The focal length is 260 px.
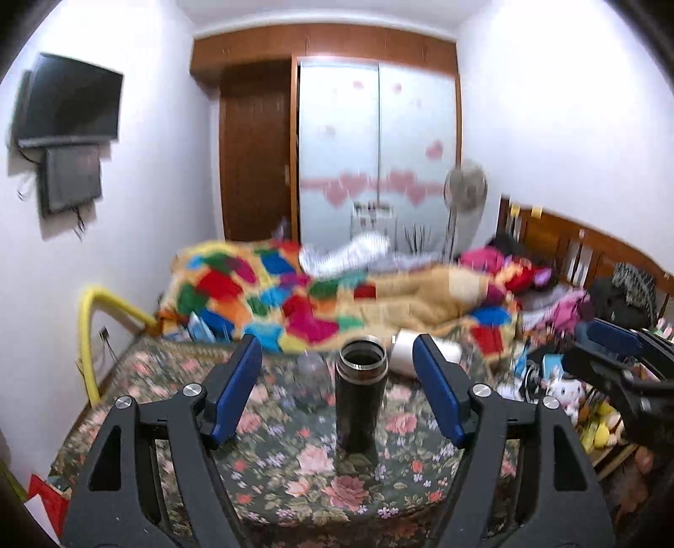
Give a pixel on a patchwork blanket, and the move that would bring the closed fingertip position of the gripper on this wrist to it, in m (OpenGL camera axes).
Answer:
[295,295], offset (-0.149, -0.048, -0.770)

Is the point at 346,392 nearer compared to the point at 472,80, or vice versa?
the point at 346,392

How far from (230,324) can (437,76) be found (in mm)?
2628

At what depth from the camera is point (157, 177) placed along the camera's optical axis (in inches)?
60.00

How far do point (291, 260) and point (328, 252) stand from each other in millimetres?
193

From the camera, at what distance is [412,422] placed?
387 mm

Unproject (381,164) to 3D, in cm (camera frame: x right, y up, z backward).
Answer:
(38.9, 95.1, -214.6)

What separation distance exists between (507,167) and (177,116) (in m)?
2.69

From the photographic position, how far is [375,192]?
2238 mm

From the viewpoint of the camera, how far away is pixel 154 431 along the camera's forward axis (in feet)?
0.20

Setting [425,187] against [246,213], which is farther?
[246,213]

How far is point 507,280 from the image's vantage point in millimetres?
1019

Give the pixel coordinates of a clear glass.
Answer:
(309, 371)

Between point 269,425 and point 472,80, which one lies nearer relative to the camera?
point 269,425

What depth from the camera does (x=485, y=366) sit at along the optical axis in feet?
1.80

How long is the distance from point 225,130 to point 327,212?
5.212 ft

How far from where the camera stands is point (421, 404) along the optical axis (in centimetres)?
42.1

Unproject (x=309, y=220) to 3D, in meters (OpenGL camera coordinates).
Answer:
(-0.255, 0.461, -2.303)

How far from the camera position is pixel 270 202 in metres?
2.77
